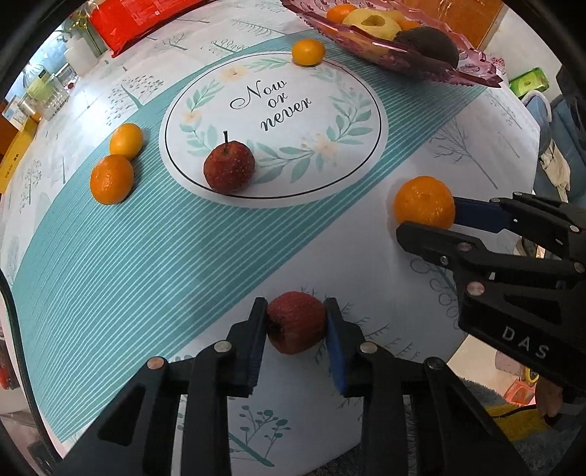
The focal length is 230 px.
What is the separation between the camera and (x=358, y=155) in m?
0.15

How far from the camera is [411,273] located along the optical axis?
133 mm

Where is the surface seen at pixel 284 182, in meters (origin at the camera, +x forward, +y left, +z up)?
(0.146, 0.005, 0.044)

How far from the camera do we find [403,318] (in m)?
0.13

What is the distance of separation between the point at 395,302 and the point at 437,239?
52 mm

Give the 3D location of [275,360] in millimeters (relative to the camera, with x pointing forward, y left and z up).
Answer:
(122, 9, -66)

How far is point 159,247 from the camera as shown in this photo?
13.5 cm

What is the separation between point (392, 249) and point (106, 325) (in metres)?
0.22

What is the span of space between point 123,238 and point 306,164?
14.7cm

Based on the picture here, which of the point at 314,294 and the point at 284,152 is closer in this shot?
the point at 314,294

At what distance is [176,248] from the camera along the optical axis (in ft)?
0.44

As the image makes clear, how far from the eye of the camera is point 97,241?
0.14m

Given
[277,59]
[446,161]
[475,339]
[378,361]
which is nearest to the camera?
[378,361]

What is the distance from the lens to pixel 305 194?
5.67 inches

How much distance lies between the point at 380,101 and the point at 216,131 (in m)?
0.15

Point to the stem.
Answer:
[226,137]

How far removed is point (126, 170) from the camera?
0.13 meters

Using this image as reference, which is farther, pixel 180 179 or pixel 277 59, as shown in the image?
pixel 277 59
